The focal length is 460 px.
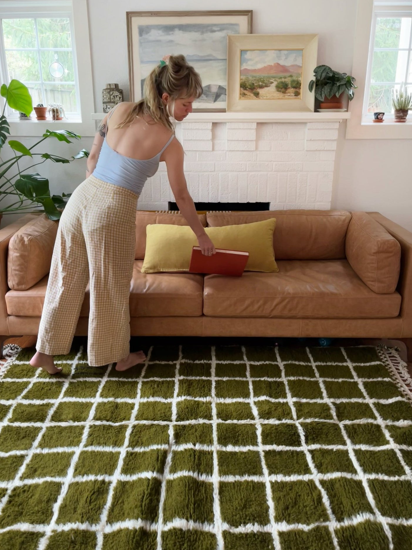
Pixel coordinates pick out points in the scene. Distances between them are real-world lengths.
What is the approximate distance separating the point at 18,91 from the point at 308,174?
197cm

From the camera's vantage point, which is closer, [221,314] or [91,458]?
[91,458]

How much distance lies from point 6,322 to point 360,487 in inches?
74.6

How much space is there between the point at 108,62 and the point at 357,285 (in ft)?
7.29

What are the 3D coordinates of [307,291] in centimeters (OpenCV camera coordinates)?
(54, 9, 245)

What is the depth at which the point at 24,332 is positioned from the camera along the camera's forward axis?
2509 millimetres

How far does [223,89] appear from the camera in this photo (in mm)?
3126

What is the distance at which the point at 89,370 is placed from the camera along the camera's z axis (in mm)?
2402

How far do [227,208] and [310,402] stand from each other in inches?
64.1

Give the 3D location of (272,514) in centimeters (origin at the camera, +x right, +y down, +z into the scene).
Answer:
(22, 80, 155)

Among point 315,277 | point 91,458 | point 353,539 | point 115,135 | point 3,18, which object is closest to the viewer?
point 353,539

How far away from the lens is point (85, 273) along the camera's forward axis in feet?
7.44

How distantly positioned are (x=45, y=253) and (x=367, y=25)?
2502 mm

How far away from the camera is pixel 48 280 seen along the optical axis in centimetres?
244

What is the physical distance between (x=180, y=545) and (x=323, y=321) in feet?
4.60

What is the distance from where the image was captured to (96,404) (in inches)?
83.3

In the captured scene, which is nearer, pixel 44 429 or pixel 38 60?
pixel 44 429

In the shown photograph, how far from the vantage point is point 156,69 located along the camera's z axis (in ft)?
6.49

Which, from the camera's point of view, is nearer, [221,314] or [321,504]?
[321,504]

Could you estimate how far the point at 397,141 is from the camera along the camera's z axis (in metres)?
3.23

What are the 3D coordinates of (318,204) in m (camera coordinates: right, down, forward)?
(0.81, -0.51, 3.33)

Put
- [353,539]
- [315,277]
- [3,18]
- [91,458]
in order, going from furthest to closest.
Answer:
[3,18]
[315,277]
[91,458]
[353,539]

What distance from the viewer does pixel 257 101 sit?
3130 millimetres
